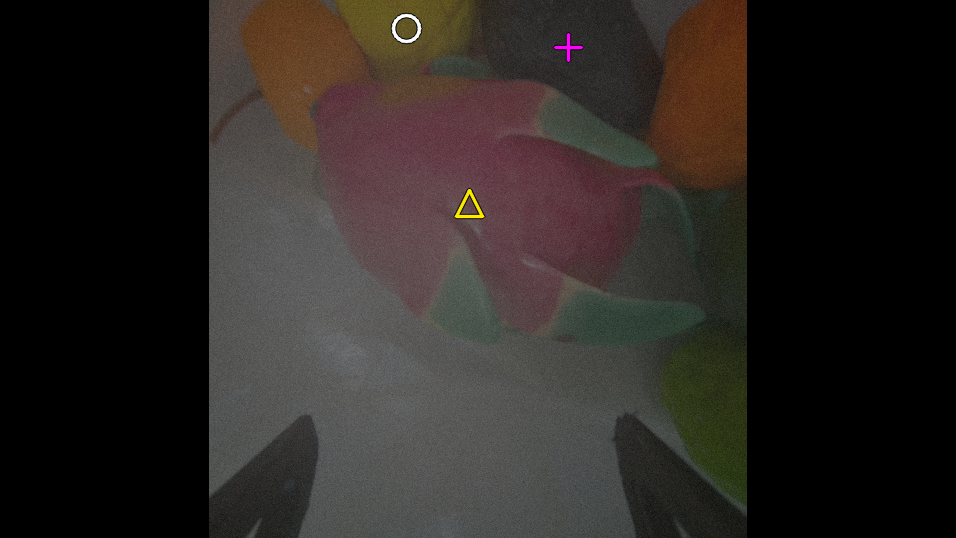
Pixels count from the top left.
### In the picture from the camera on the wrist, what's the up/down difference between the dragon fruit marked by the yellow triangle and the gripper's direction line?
Up 61 mm.

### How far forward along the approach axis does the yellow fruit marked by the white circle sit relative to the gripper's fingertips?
About 86 mm.

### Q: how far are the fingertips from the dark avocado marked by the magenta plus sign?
About 136 mm.

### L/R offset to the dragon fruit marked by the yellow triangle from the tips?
Right 1 mm.

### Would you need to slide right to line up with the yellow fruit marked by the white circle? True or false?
False.

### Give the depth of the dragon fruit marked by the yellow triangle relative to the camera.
About 84 mm.

